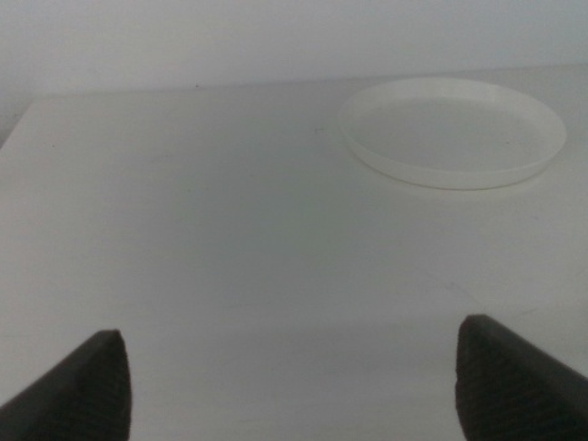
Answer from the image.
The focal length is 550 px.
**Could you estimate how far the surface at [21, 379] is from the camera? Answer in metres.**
~0.290 m

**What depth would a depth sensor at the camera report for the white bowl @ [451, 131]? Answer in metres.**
~0.516 m

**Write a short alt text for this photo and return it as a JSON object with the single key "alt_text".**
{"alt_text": "A shallow round white dish on a plain white surface, with two dark gripper fingers at the bottom of the view."}

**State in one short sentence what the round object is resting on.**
The round object is resting on a flat white surface.

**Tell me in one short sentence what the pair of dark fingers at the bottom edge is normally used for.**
They are normally used for gripping and picking up objects.

